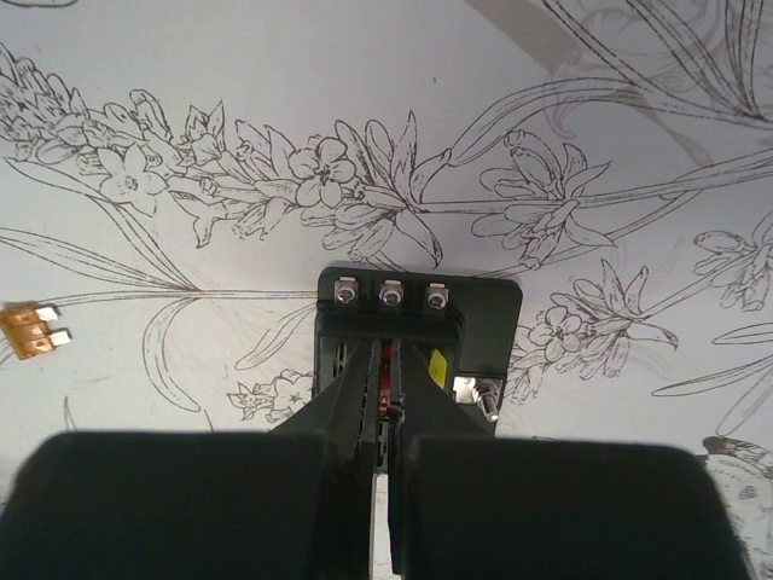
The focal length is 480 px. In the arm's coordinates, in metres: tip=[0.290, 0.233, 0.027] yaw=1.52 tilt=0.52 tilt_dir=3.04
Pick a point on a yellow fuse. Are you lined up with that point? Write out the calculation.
Yellow fuse: at (28, 332)
Spot straight below the gripper: (372, 333)
Gap right in the image ≈ -0.123 m
Gap up in the image ≈ -0.001 m
Image right, in the arm's axes = (cos(yaw), sin(yaw)) = (cos(1.52), sin(1.52)) = (0.051, 0.999)
Image up, in the arm's axes = (-sin(yaw), cos(yaw)) = (-0.999, 0.051)
Move = gap right × image right + gap up × image up = -0.123 × (0.051, 0.999) + (-0.001) × (-0.999, 0.051) = (-0.005, -0.123) m
Target = tip + move = (0.290, 0.233) + (-0.005, -0.123) = (0.285, 0.110) m
Distance to move = √((-0.005)² + (-0.123)²) = 0.123 m
Lined up (within 0.02 m)? 0.123 ≥ 0.02, so no
